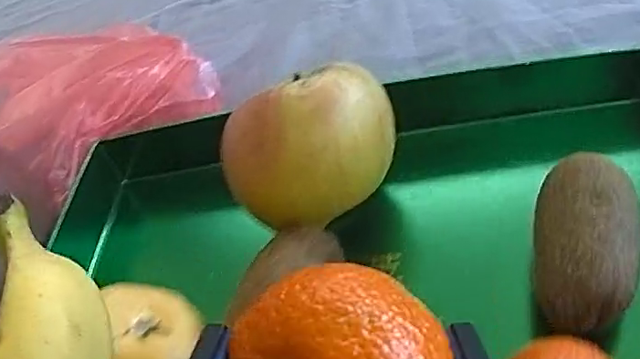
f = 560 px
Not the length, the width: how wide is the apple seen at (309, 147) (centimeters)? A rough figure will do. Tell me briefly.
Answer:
The apple seen at (309, 147): about 7 cm.
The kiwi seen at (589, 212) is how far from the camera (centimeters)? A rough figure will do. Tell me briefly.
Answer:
About 18 cm.
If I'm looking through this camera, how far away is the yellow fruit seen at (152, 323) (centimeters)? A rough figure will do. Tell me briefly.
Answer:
Approximately 18 cm.
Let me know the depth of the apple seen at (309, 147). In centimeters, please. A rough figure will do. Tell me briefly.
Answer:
Roughly 21 cm.
